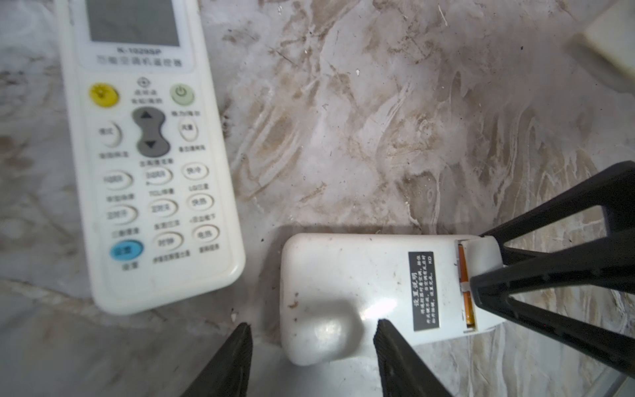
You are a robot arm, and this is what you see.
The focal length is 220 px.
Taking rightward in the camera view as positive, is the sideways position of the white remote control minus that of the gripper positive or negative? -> negative
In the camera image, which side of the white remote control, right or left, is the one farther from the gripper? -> left
